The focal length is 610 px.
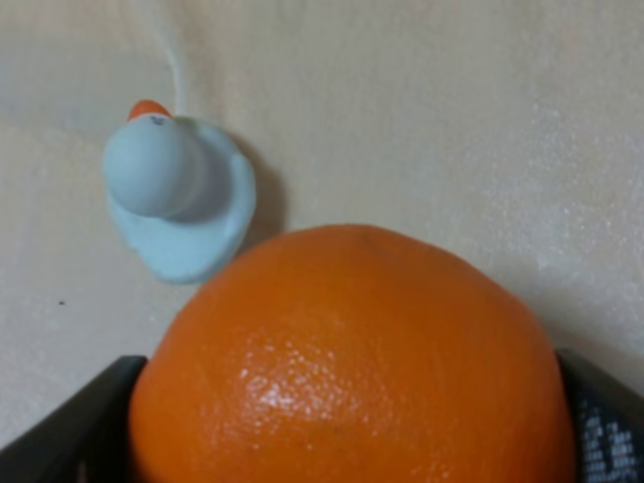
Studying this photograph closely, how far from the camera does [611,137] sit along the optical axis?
18.5cm

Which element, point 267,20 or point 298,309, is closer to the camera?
point 298,309

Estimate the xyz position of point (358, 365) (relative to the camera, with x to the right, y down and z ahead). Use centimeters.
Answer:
(0.4, 1.6, 7.9)

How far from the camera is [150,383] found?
0.091 meters

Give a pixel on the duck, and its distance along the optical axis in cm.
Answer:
(176, 195), 17.0 cm

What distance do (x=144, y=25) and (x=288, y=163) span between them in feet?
0.215

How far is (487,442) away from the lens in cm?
7.8

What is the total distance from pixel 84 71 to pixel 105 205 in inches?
1.78

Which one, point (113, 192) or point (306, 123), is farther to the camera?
point (306, 123)

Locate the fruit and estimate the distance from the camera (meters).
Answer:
(352, 371), 0.078 meters

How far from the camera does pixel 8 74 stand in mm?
212

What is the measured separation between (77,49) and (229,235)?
0.280 feet

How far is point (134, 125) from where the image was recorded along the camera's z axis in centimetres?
16.8

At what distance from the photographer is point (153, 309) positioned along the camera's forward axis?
0.212 metres

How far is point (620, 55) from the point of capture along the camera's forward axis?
7.17 inches

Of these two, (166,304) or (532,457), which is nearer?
(532,457)

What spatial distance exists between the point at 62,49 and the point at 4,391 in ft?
0.403

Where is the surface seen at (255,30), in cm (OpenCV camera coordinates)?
(-2.2, -6.8, 19.8)

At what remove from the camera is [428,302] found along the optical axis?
8.6 cm
